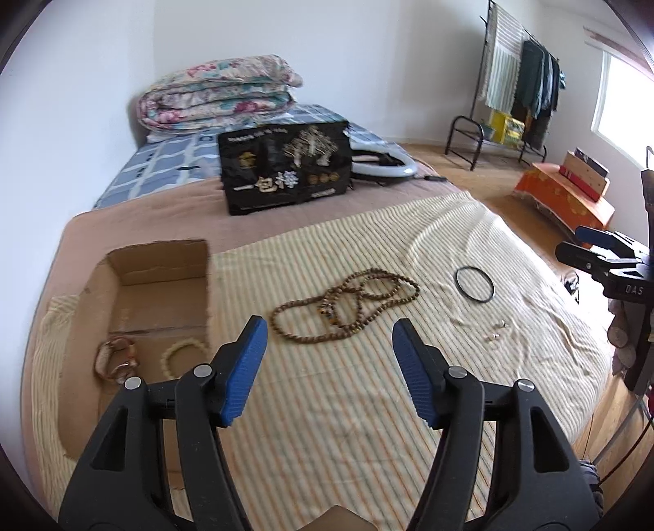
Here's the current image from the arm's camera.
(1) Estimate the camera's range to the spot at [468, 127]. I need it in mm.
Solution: 1698 millimetres.
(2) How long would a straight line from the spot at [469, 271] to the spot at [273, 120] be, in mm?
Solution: About 1027 millimetres apart.
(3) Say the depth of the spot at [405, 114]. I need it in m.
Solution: It's 1.722 metres away.
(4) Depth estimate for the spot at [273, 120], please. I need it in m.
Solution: 1.001 metres.
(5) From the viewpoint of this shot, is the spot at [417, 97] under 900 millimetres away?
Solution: Nope.
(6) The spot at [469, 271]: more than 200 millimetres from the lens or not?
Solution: Yep.
